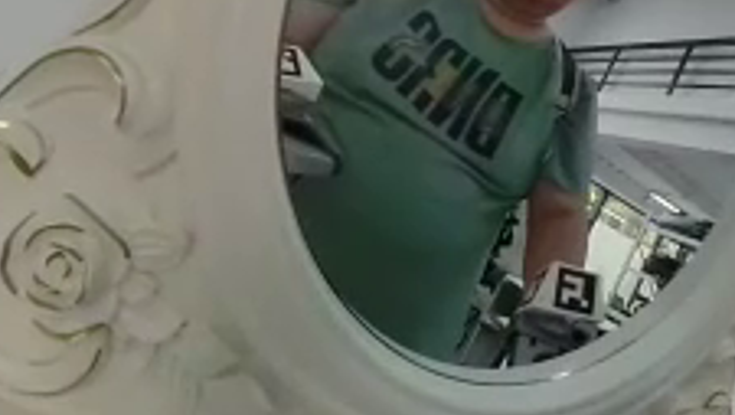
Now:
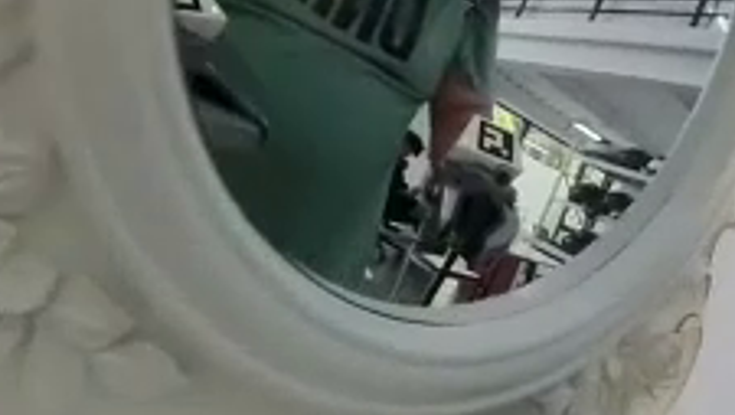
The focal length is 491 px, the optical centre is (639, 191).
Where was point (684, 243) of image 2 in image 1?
[714, 322]
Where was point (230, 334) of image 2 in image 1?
[311, 374]
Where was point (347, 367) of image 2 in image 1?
[400, 409]
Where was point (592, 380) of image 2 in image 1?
out of view
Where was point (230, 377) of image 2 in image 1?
[307, 406]
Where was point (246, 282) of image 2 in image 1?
[327, 335]
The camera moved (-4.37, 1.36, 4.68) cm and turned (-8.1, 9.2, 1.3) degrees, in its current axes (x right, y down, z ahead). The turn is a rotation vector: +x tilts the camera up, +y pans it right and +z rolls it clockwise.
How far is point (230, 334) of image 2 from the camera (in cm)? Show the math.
Same point in image 1: (311, 374)
Lens distortion: too large to triangulate
Depth by eye ≈ 16.6 cm
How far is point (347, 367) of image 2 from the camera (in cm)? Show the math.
Same point in image 1: (400, 409)
Lens distortion: too large to triangulate
Depth by eye ≈ 21.3 cm
